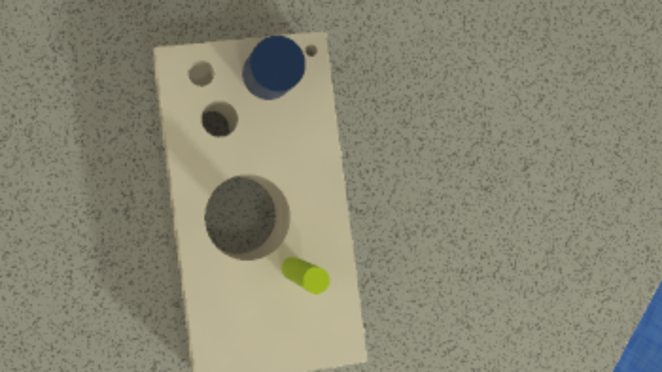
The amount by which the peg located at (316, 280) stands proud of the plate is 7 centimetres.
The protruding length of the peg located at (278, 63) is 4 centimetres.
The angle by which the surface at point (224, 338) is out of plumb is 90°.
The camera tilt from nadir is 13°.
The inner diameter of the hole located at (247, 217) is 5 centimetres.
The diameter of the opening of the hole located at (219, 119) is 2 centimetres.
